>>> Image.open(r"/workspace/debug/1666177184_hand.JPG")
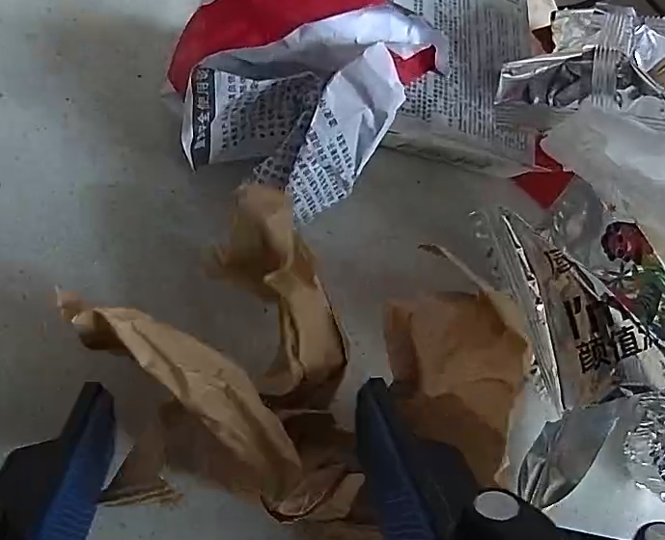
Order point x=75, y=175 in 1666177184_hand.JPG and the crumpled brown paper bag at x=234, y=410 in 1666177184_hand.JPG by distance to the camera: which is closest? crumpled brown paper bag at x=234, y=410 in 1666177184_hand.JPG
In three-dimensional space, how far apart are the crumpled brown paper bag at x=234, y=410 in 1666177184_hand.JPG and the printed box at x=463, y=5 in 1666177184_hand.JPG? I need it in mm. 167
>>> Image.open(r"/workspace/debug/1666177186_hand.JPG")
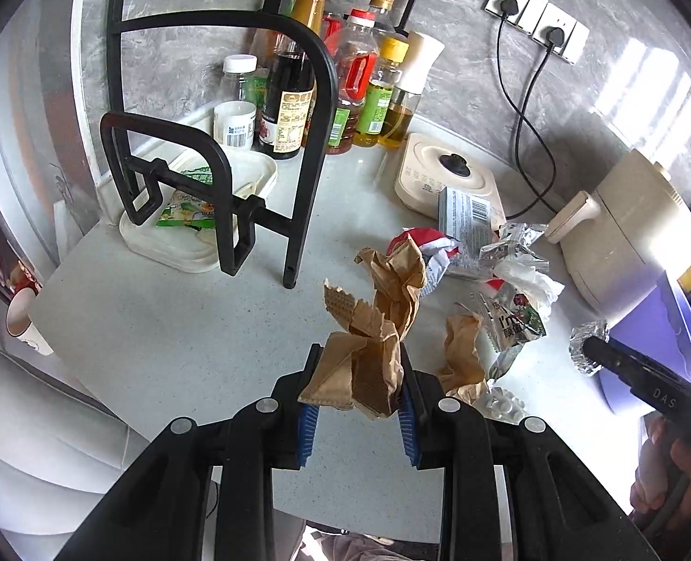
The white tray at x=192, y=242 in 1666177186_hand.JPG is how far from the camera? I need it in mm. 228
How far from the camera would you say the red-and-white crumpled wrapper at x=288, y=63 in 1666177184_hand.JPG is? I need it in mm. 130
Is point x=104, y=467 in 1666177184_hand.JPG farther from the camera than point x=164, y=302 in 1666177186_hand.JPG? no
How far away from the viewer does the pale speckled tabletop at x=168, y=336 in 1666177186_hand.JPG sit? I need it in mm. 197
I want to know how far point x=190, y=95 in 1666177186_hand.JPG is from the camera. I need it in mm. 262
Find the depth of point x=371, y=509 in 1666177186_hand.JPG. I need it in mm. 160
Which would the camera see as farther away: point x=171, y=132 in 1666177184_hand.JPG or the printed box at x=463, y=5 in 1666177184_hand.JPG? printed box at x=463, y=5 in 1666177184_hand.JPG
